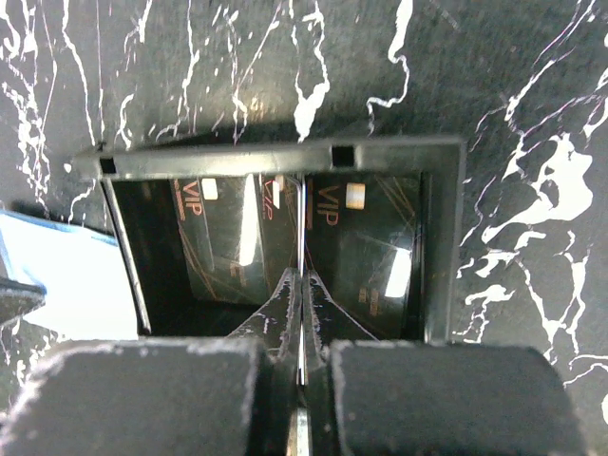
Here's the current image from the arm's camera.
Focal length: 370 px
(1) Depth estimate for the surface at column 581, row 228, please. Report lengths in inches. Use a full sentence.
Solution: The surface at column 581, row 228 has a depth from the camera of 7in.
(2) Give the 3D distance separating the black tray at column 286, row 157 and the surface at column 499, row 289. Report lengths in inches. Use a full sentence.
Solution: Measured point to point, the black tray at column 286, row 157 and the surface at column 499, row 289 are 6in apart.
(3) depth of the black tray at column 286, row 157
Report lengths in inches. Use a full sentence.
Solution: From the viewpoint of this photo, the black tray at column 286, row 157 is 5in away.
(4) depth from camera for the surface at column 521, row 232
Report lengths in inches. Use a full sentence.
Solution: From where the picture was taken, the surface at column 521, row 232 is about 7in away.
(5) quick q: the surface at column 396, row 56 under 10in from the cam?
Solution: Yes.
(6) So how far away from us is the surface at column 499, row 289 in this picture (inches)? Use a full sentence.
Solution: Looking through the camera, the surface at column 499, row 289 is about 8in away.
